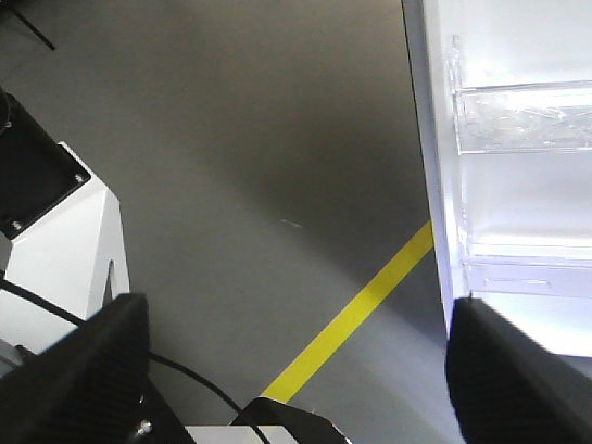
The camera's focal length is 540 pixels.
What is the distance between the camera and the point at (362, 9)? [m] approximately 1.92 meters
How far back from the lens is the point at (401, 236)? [m] approximately 1.30 meters
is the camera less than 0.61 meters away from the point at (91, 291)
Write 1 for yes and 0 for no. 1
Where along the depth axis is the point at (425, 318), counting from the camera? [m] approximately 1.19 meters
Find the depth of the point at (237, 185). [m] approximately 1.53 meters
Can you tell if the point at (280, 47) is closer to the camera than the point at (43, 65)? Write 1 for yes and 0 for no. 1
what is distance between the point at (91, 291) and the point at (237, 185)
[m] approximately 1.09 meters
Next, the distance between the point at (280, 47) and the point at (401, 236). [m] approximately 0.94 meters
